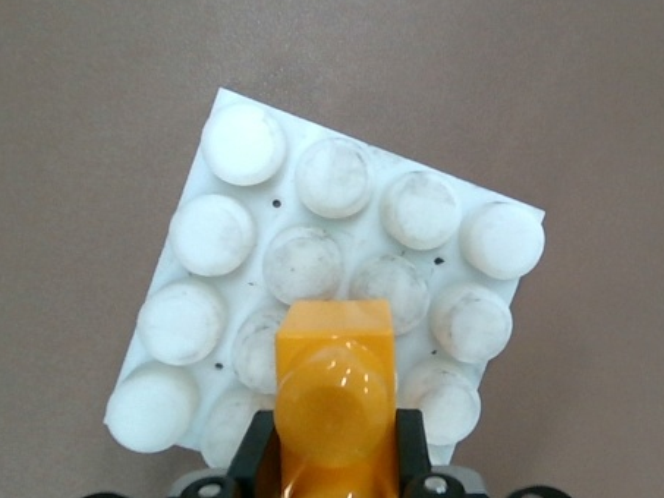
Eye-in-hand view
I'd like the distance from the camera to the spot at pixel column 164, row 387. (in inches)
7.8 inches

What's the distance to the spot at pixel column 157, row 182 from the camera position? (in inches)
8.2 inches

what is distance of the spot at pixel column 323, row 123 to the camera
(in inches)
8.1 inches

depth from camera for the spot at pixel column 573, row 176
(in inches)
8.4 inches

So how far is the spot at pixel column 323, row 123 from the spot at pixel column 560, row 387? (in inches)
5.6 inches

distance camera the spot at pixel column 516, row 189
(in inches)
8.4 inches

What's the spatial distance between the spot at pixel column 573, row 176 and the spot at pixel column 516, row 189? (in inches)
0.9 inches

